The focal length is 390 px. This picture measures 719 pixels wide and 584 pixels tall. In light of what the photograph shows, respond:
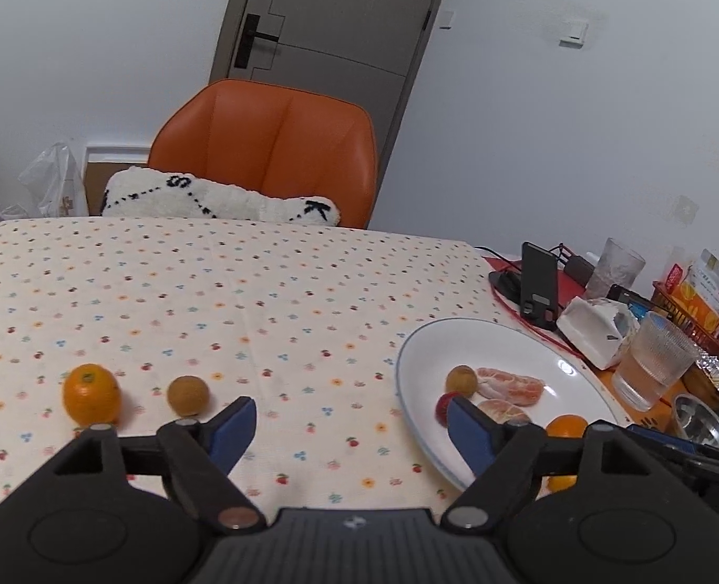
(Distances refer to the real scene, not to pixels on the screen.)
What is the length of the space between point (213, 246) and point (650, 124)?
996 mm

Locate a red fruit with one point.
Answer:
[442, 406]

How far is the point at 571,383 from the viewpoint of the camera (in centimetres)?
31.8

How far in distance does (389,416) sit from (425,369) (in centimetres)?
4.7

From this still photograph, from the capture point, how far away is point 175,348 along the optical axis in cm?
26.6

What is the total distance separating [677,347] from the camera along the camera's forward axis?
32.9 centimetres

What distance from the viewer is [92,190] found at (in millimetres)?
1284

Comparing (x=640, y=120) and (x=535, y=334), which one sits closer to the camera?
(x=535, y=334)

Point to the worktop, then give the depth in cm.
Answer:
(252,301), 34.2 cm

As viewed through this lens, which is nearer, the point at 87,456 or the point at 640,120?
the point at 87,456

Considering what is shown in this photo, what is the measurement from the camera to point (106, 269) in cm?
31.8

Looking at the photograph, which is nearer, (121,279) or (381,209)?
(121,279)

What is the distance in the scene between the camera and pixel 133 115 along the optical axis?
127.7 cm

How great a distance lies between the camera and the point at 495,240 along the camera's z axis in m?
1.221

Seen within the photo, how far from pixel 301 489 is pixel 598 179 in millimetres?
1027

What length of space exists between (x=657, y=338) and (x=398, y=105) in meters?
1.632

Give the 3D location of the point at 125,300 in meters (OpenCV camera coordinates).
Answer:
(-0.200, 0.005, 0.292)

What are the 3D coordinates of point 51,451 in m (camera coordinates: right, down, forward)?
(-0.179, 0.090, 0.160)

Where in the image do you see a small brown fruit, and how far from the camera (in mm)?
(187, 395), 214 mm

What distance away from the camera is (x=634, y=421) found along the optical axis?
34.9 cm
